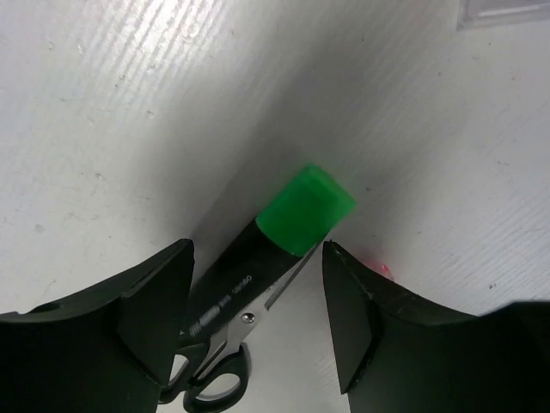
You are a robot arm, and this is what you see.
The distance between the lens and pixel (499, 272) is 17.2 cm.
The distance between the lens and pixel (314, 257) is 16.2 cm.
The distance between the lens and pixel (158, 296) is 10.5 cm.
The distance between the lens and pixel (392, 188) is 14.4 cm.
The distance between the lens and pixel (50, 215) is 14.4 cm.
